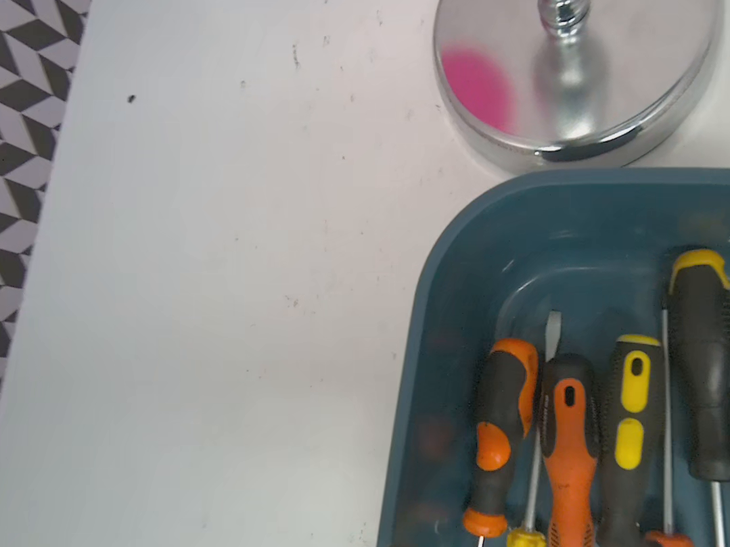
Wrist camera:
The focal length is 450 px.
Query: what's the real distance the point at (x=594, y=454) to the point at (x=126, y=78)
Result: about 41.3 cm
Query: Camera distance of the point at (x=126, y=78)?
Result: about 41.4 cm
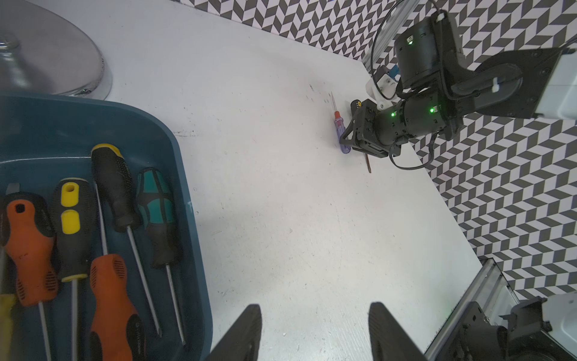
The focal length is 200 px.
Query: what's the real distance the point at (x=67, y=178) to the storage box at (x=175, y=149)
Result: about 9.1 cm
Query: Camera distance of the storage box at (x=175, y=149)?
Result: about 20.1 cm
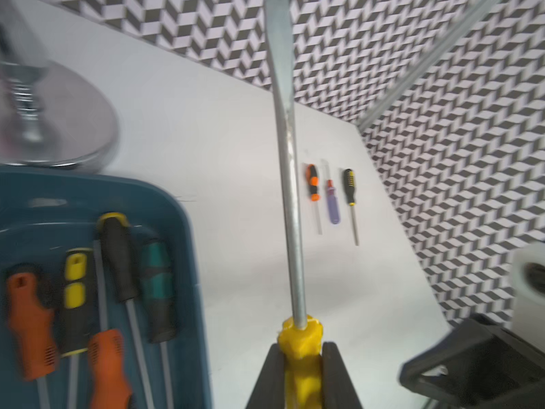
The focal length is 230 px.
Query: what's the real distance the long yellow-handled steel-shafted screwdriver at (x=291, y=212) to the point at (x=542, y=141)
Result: about 75.0 cm
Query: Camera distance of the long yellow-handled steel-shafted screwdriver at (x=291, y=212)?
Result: about 7.6 cm
